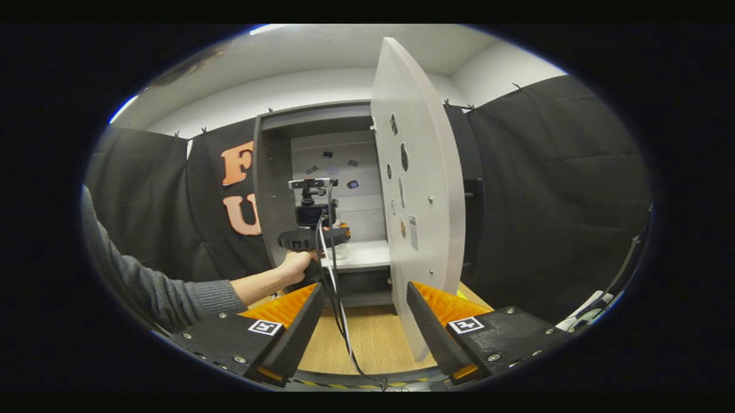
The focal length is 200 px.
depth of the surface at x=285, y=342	55mm
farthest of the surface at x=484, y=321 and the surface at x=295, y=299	the surface at x=295, y=299
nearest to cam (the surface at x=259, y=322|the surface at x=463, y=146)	the surface at x=259, y=322
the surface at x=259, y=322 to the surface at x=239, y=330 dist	12mm
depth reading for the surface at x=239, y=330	51mm
